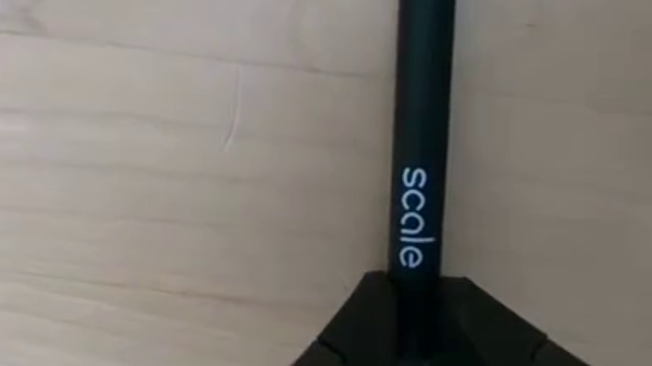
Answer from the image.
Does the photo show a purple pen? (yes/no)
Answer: no
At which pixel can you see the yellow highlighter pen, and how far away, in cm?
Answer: I don't see any yellow highlighter pen in this image.
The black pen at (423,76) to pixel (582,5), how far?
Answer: 3.1 cm
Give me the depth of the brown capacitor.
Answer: There isn't a brown capacitor in this view.
